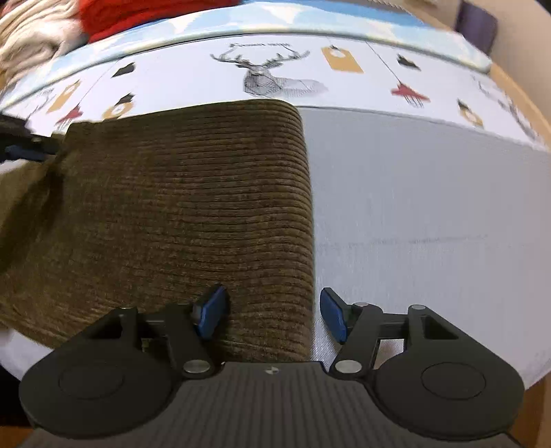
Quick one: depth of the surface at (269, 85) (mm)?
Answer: It's 337 mm away.
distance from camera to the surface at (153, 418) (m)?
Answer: It's about 0.038 m away.
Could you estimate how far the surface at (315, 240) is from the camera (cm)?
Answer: 21.8 cm or so.
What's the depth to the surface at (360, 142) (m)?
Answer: Depth: 0.279 m.
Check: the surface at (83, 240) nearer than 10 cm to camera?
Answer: No.
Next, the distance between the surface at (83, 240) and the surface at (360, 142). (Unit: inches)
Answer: Best guess: 12.1 in.
